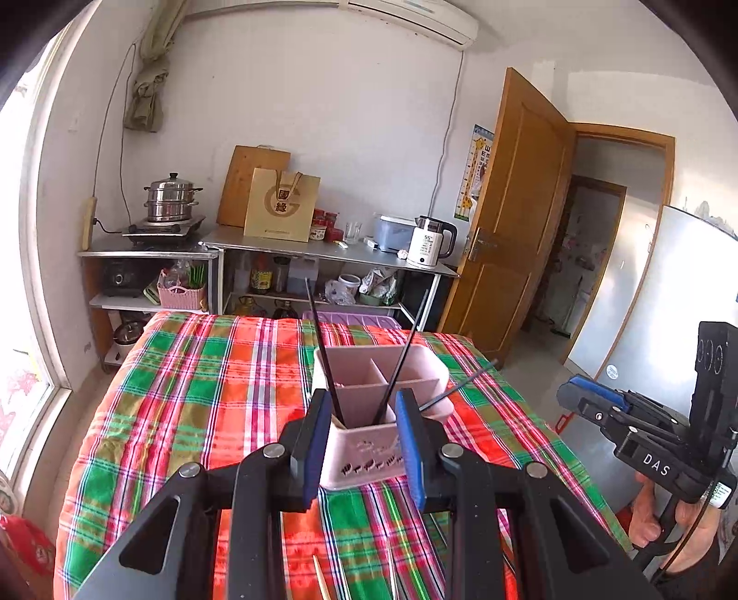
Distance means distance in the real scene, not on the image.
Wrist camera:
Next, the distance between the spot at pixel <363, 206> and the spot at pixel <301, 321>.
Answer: 112.3cm
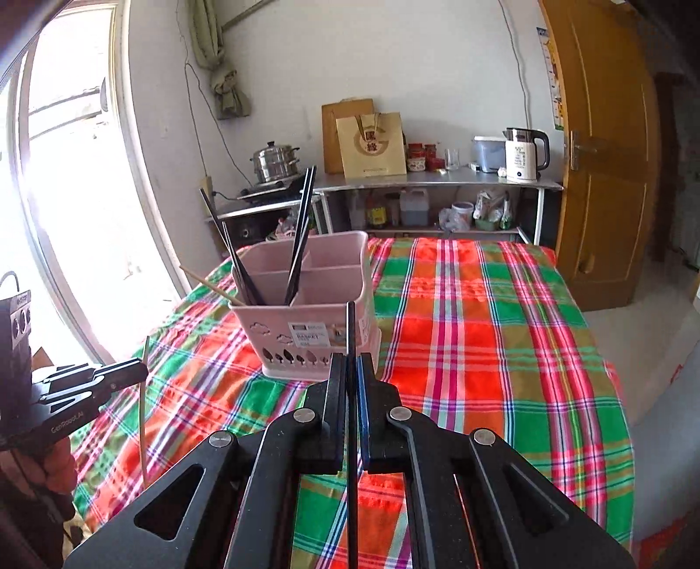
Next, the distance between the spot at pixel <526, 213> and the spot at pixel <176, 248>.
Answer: 190.2cm
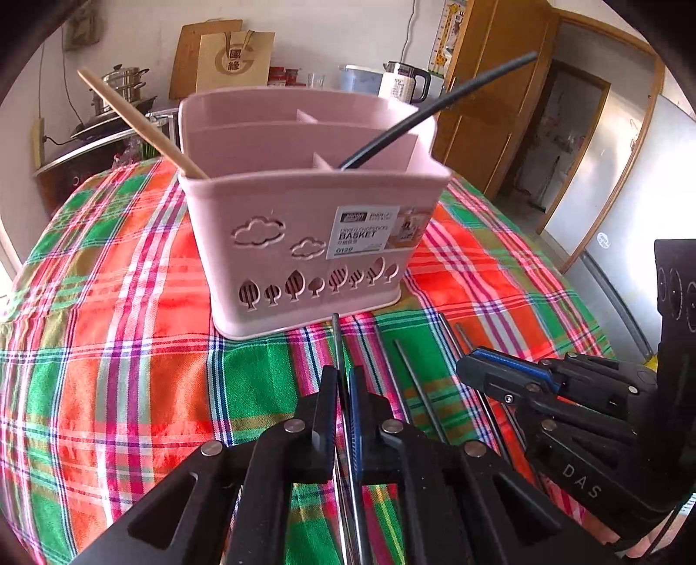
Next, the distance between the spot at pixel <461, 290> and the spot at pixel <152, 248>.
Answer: 29.2cm
